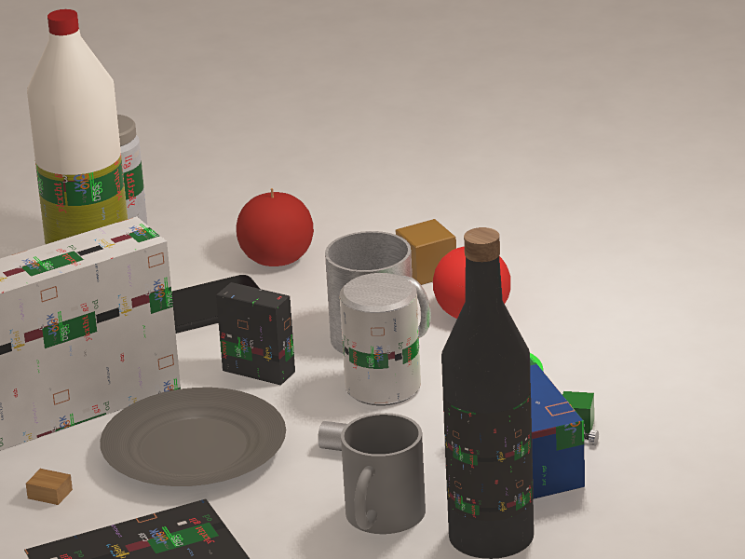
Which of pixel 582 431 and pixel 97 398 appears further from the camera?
pixel 97 398

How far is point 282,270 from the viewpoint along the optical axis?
2.878m

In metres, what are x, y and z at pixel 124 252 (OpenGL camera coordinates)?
(-0.235, 0.025, -2.575)

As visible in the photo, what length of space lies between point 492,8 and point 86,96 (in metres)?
0.881

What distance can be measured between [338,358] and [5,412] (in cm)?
34.6

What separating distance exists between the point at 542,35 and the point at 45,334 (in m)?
1.034

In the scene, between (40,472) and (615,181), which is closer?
(40,472)

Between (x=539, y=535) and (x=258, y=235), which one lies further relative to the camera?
(x=258, y=235)

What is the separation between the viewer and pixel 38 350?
256.5cm

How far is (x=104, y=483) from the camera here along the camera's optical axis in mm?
2530

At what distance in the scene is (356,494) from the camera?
2.382 meters

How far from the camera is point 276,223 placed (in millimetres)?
2839

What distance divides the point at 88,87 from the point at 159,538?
52.7 centimetres

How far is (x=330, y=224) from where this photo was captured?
2.964 metres

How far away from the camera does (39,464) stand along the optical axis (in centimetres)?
256.4

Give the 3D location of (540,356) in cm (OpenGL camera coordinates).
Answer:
(16.6, -7.6, -269.6)

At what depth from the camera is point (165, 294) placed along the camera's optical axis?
103.03 inches
